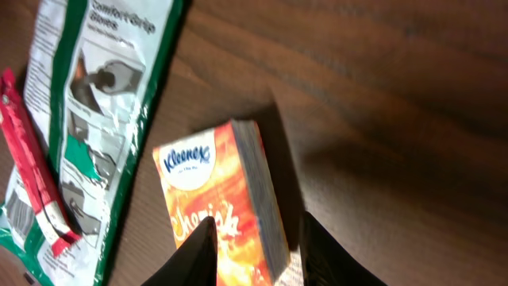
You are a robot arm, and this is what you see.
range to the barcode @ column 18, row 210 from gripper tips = 231 mm
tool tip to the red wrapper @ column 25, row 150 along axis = 101 mm
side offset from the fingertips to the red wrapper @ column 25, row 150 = Left by 173 mm
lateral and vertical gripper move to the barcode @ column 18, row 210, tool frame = Left by 196 mm / down by 70 mm
